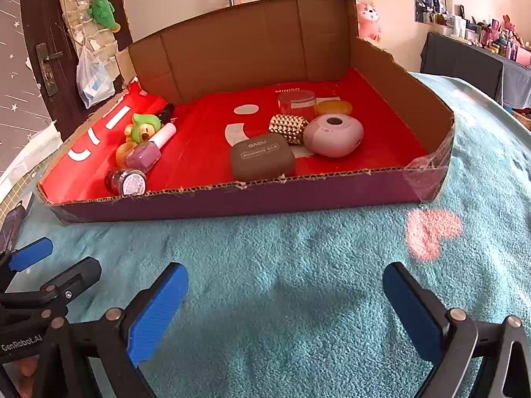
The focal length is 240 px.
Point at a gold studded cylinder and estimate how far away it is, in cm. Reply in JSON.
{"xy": [288, 127], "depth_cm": 19.7}
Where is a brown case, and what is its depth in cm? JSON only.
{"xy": [262, 157], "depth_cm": 17.3}
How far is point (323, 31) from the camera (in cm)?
26.9
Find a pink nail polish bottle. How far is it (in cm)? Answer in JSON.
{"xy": [147, 152], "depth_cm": 21.1}
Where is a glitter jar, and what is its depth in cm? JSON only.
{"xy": [128, 182], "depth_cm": 17.4}
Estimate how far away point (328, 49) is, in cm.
28.9
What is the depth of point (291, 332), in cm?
10.4
